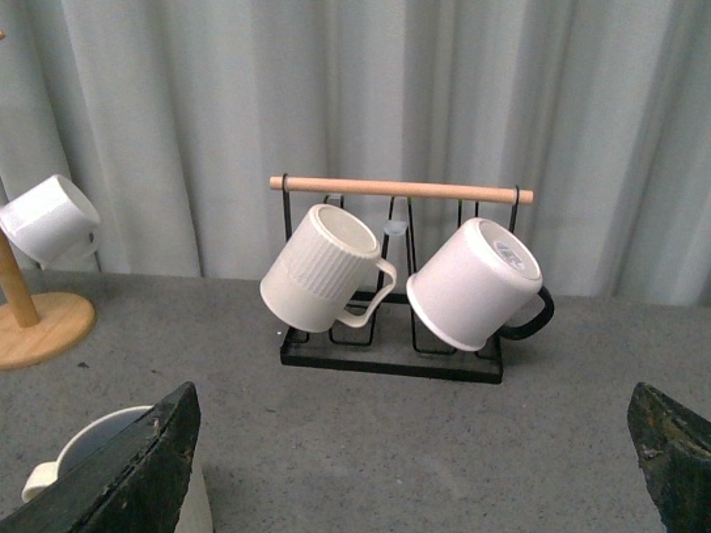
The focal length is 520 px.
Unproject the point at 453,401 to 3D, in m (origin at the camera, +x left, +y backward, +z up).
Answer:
(-0.093, -0.491, -0.128)

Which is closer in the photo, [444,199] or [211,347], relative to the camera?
[444,199]

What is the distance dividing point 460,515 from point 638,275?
1.478 feet

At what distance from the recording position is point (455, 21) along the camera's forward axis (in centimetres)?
55.6

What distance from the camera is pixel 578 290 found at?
66.7 centimetres

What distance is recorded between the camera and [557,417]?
1.550 feet

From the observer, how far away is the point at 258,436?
45.4 cm

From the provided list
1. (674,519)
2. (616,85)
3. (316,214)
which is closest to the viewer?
(674,519)

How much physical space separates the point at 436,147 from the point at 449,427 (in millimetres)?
332

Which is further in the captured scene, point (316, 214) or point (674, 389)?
point (674, 389)

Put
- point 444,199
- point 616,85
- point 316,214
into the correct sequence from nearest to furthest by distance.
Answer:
point 316,214 → point 444,199 → point 616,85

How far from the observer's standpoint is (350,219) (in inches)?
19.65

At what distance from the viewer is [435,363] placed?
538 mm

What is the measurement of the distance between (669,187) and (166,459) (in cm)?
68.1

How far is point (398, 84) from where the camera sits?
1.804ft

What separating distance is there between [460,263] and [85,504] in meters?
0.392

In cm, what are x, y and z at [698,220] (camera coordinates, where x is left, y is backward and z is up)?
(-39.8, -59.7, 5.3)

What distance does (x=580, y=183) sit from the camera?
610 mm

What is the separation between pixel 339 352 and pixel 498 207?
0.721 feet

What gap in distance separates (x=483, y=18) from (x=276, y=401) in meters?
0.438

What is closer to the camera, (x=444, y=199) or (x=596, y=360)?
(x=444, y=199)

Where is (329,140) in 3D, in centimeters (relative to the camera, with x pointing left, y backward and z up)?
(3.1, -62.1, 14.8)

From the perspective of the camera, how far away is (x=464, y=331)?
45.1 centimetres
